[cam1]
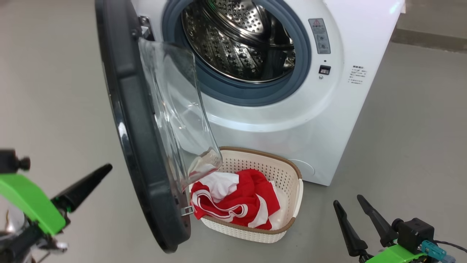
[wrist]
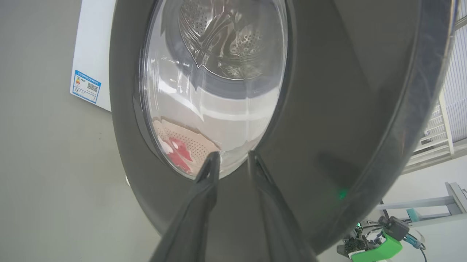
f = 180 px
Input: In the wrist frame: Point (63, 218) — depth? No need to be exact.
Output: About 43 cm
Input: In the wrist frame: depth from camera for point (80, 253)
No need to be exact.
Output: About 42 cm
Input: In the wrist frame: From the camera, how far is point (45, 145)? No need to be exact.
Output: About 47 cm
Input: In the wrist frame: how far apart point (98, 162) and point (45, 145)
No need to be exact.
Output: About 14 cm
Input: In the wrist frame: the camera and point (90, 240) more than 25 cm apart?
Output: Yes
